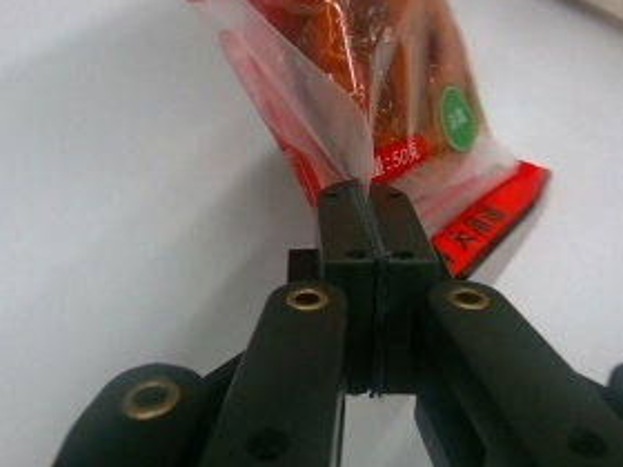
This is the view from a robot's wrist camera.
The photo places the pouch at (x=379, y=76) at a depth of 11.6 cm.
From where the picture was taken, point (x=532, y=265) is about 14.4 cm away.
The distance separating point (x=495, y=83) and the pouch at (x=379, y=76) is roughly 8.8 cm.
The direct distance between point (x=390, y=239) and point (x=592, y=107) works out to 14.1 cm.
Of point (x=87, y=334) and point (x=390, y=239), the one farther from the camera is point (x=87, y=334).
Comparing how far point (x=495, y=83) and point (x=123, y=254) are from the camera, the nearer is point (x=123, y=254).
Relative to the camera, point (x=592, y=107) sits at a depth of 18.1 cm.
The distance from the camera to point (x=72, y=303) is 12.7 cm.
